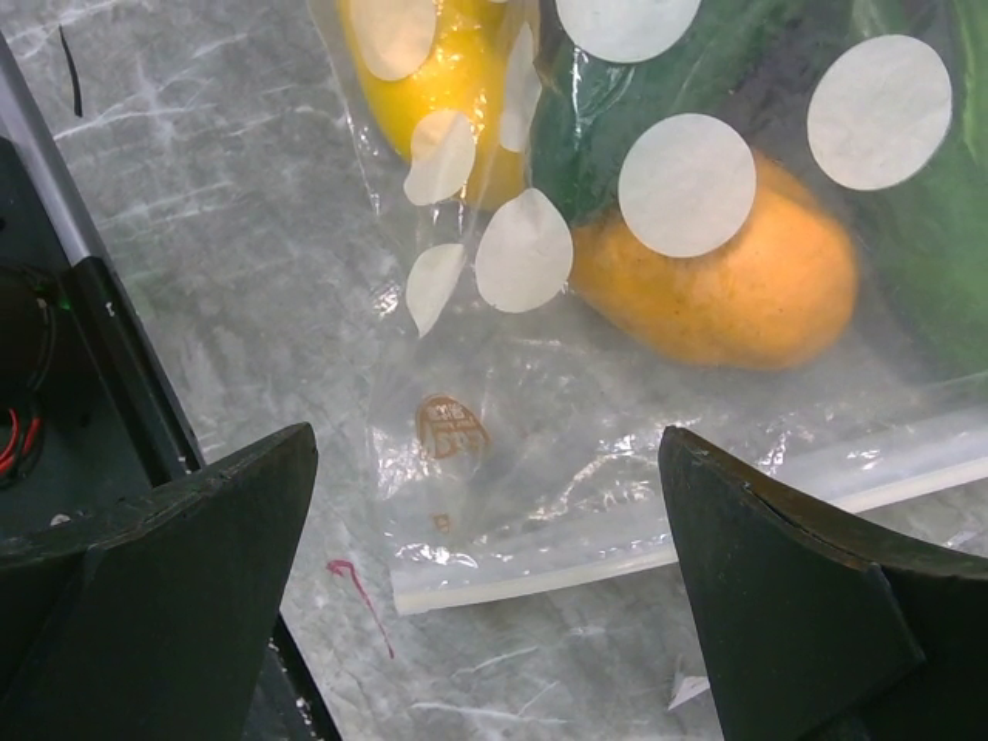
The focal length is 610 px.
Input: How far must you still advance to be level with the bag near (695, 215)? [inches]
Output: 1.2
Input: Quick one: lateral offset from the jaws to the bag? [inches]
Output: right: 1.8
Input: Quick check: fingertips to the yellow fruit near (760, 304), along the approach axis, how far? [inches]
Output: 0.9
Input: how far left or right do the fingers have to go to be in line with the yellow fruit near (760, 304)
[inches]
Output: right: 2.6
